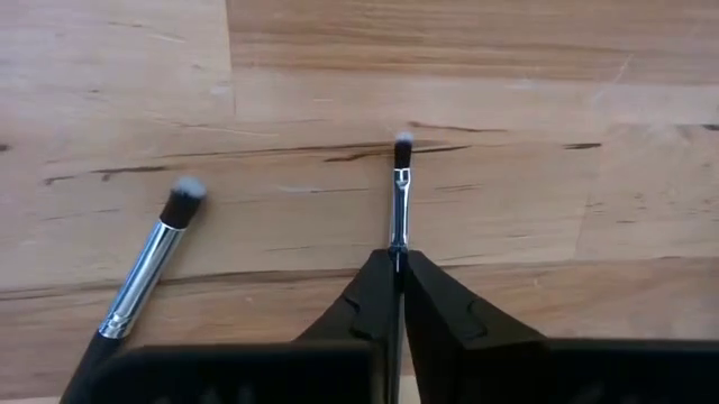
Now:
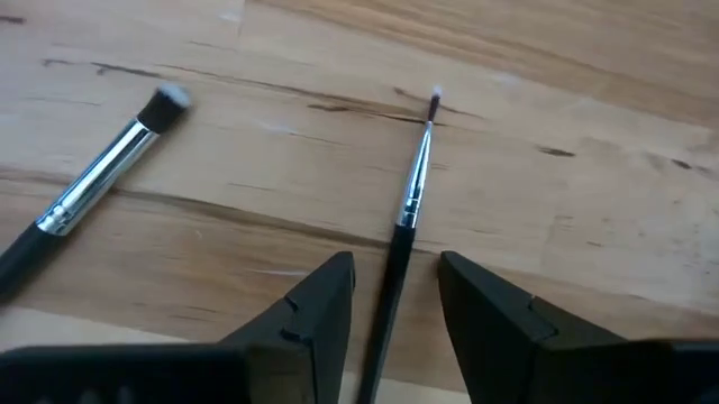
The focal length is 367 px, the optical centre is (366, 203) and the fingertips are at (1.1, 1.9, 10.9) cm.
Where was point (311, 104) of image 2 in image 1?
[328, 159]
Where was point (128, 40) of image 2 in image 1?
[120, 139]
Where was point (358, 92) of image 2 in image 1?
[373, 135]
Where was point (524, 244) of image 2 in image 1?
[558, 237]
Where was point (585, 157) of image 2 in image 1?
[612, 144]
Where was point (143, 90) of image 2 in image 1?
[154, 185]
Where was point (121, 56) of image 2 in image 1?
[119, 158]
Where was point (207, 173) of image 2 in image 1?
[243, 247]
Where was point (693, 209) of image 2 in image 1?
out of view
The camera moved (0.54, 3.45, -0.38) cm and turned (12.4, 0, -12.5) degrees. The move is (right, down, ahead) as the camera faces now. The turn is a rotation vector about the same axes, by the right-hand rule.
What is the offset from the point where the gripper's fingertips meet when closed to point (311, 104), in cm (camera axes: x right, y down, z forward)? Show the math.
Match in image 1: (328, 159)
Lens distortion: small
Without the rotation = (328, 159) rotated by (-12.4, 0, 12.5) degrees = (330, 231)
Shift in y = 231 - 104 = 127 px
Pixels from centre = 231 - 203 = 28 px
Depth = (focal length * move down - pixels from centre * move ahead) / shift = (367 * 3.45 - 28 * (-0.38)) / 127 = (1266.15 - (-10.64)) / 127 = 1276.79 / 127 = 10.1 cm
Right of the camera = (x - centre x) * depth / focal length = (311 - 366) * 10.1 / 367 = -1.5 cm
Down from the camera = (y - centre y) * depth / focal length = (104 - 203) * 10.1 / 367 = -2.7 cm
From the fingertips = (right, down, depth) - fingertips = (-1.5, -2.7, 10.1) - (1.1, 1.9, 10.9) = (-2.6, -4.6, -0.8) cm
If I closed now, would that point be between the fingertips? no
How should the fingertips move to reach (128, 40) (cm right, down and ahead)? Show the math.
Match in image 1: (120, 139)
Lens distortion: small
Without the rotation = (120, 139) rotated by (-12.4, 0, 12.5) degrees = (138, 168)
Shift in y = 168 - 40 = 128 px
Pixels from centre = 168 - 203 = -35 px
Depth = (focal length * move down - pixels from centre * move ahead) / shift = (367 * 3.45 - (-35) * (-0.38)) / 128 = (1266.15 - 13.3) / 128 = 1252.85 / 128 = 9.8 cm
Right of the camera = (x - centre x) * depth / focal length = (128 - 366) * 9.8 / 367 = -6.4 cm
Down from the camera = (y - centre y) * depth / focal length = (40 - 203) * 9.8 / 367 = -4.4 cm
From the fingertips = (right, down, depth) - fingertips = (-6.4, -4.4, 9.8) - (1.1, 1.9, 10.9) = (-7.5, -6.3, -1.1) cm
If I closed now, would that point be between the fingertips? no
